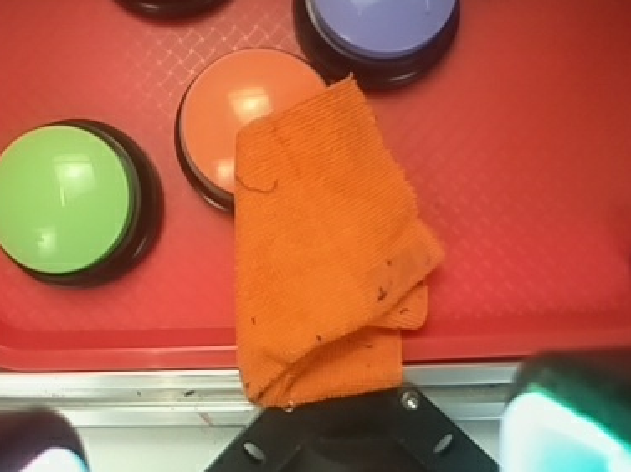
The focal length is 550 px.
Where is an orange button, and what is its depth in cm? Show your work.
Position in the image: (233, 112)
Endpoints: (188, 168), (283, 52)
Size in pixels = √((283 − 188)² + (168 − 52)²) = 150 px
True size ≈ 7.1 cm
Distance from the camera = focal length × true size ÷ size in pixels = 550 × 7.1 ÷ 150 = 26.0 cm
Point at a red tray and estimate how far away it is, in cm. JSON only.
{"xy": [548, 171], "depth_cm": 29.3}
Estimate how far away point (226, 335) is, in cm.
28.3
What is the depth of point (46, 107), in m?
0.290
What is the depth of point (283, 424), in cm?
26.1
